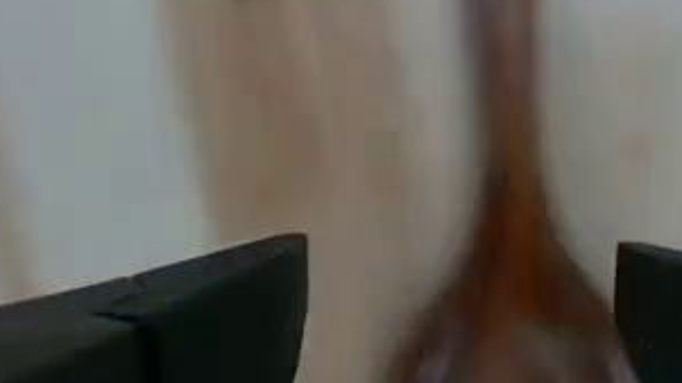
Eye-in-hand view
sensor-to-pixel (660, 62) distance ... 13.0 centimetres
direct distance pixel (447, 325)–pixel (150, 264) ... 6.0 centimetres
depth to pixel (341, 1) ... 13.0 centimetres
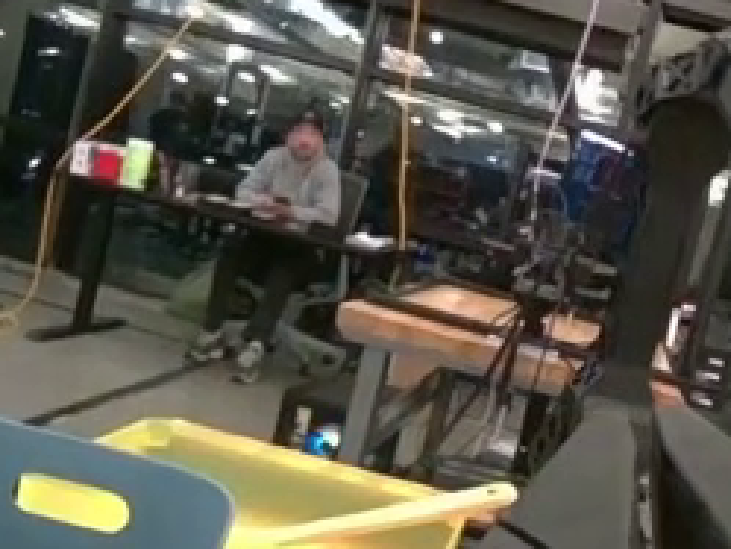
sensor-to-pixel (535, 359) distance ... 201.4 centimetres
direct distance pixel (118, 24)–pixel (615, 488) ... 519.8 centimetres
depth to pixel (118, 24) ... 498.8 centimetres
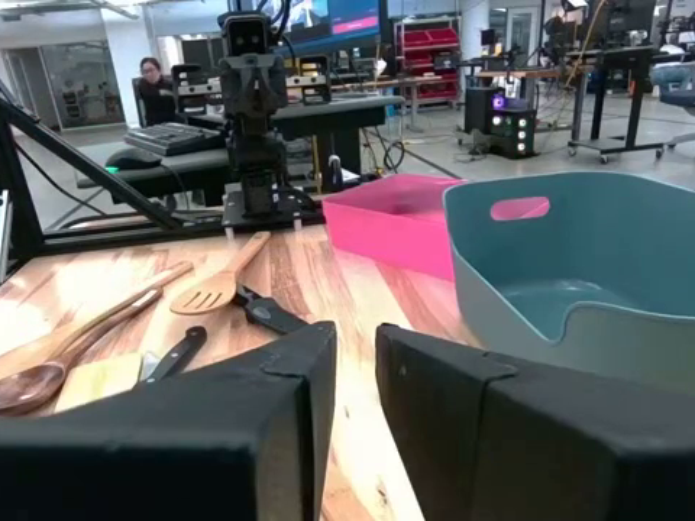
sensor-to-pixel (361, 198) distance ... 69.4 centimetres
direct distance pixel (361, 198)–pixel (513, 74) ... 492.2 centimetres
depth to pixel (468, 167) ... 457.0 centimetres
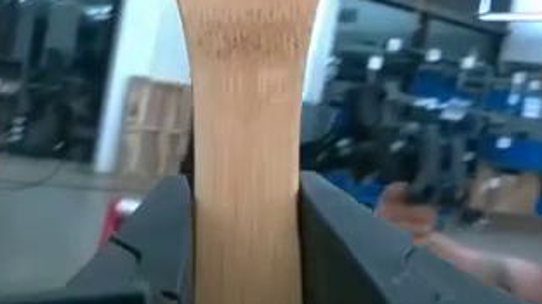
sensor-to-pixel (320, 257) distance ... 8.6 centimetres
direct distance pixel (530, 204)–pixel (372, 275) ... 431.6 centimetres
depth to pixel (372, 275) ... 7.0 centimetres
